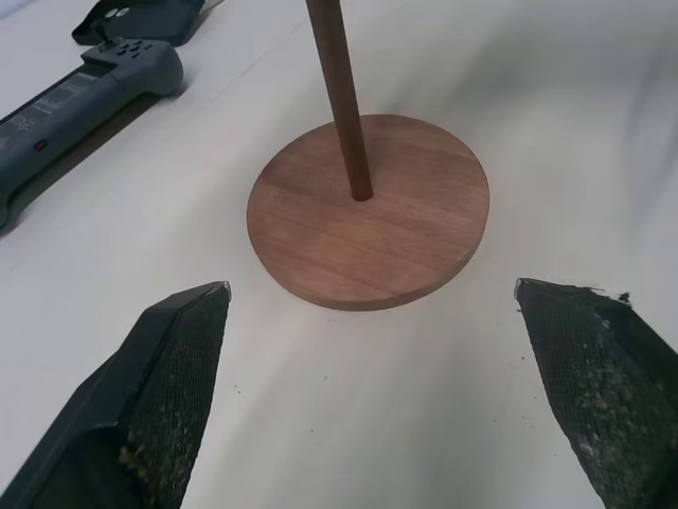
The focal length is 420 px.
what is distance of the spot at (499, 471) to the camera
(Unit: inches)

6.2 in

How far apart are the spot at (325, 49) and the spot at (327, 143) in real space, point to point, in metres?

0.107 m

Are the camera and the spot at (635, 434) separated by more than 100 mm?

no

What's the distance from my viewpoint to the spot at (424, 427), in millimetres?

172 mm

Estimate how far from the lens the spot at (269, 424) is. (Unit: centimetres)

18.4 cm

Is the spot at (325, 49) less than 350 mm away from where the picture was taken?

yes

